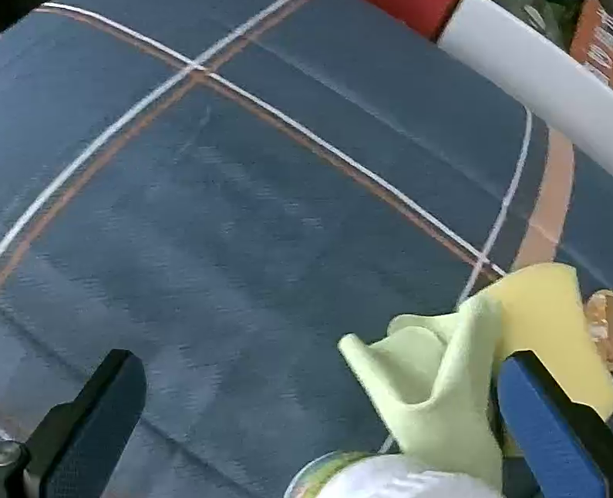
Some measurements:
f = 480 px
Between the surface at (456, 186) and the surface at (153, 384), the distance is 203 millimeters.
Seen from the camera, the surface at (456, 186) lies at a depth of 277 millimeters.
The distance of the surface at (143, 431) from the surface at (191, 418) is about 23 millimeters.
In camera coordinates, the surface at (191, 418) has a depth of 194 millimeters.
